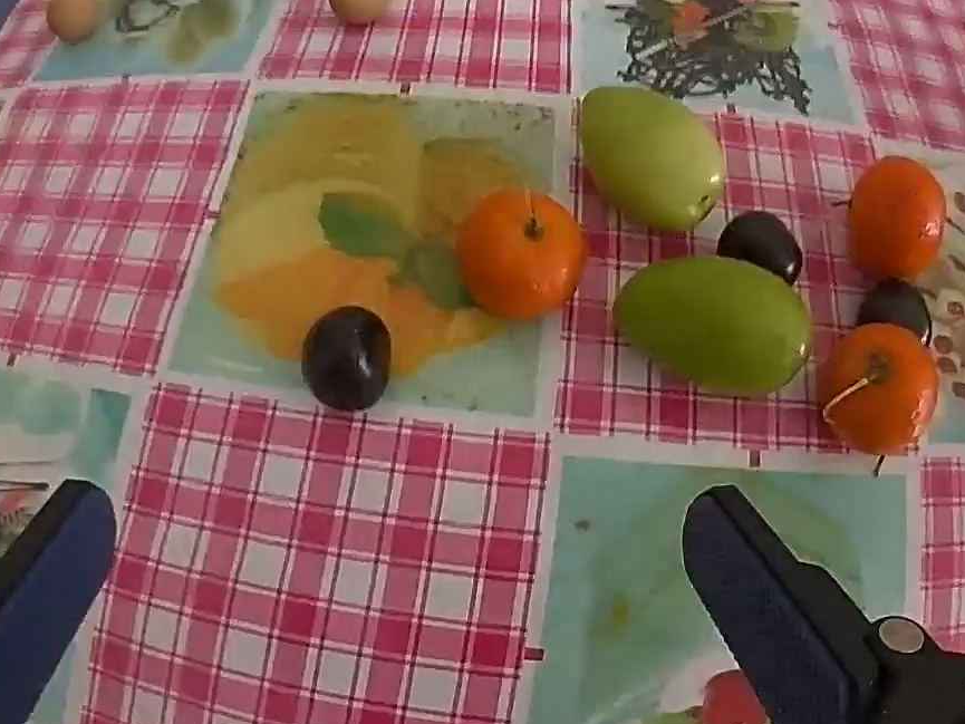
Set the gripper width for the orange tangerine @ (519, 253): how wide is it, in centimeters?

It's about 4 cm across.

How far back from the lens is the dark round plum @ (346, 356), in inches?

I'd say 7 in.

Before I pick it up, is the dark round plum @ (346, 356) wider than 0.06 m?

no

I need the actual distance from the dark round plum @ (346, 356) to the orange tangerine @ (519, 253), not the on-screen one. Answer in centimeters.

Around 5 cm.

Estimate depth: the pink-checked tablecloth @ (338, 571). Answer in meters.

0.18 m.

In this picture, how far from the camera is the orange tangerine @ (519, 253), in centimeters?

Roughly 18 cm from the viewpoint.

